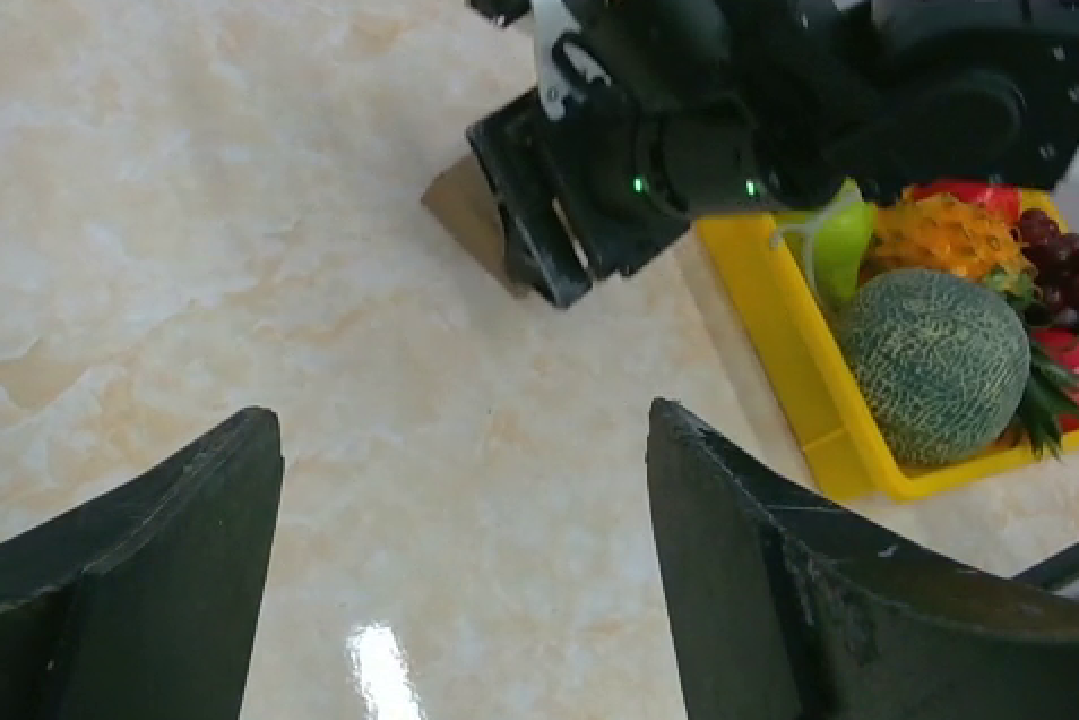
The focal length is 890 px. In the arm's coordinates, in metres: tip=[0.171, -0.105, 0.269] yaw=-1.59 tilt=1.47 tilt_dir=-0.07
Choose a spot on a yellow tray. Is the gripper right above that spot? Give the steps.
Yellow tray: at (847, 456)
Where the gripper would land: (186, 688)
Error right in the picture: about 0.354 m
Error up in the picture: about 0.150 m
Picture right, in the arm's axes = (cos(yaw), sin(yaw)) = (cos(-1.59), sin(-1.59)) = (-0.019, -1.000)
Picture up, in the arm's axes = (-sin(yaw), cos(yaw)) = (1.000, -0.019)
Move = error right * picture right + error up * picture up = 0.354 * (-0.019, -1.000) + 0.150 * (1.000, -0.019) = (0.143, -0.357) m
Goal = tip + move = (0.171, -0.105) + (0.143, -0.357) = (0.314, -0.462) m
Length of the move = sqrt(0.143^2 + (-0.357)^2) = 0.385 m
Lined up (within 0.02 m)? 0.385 >= 0.02, so no
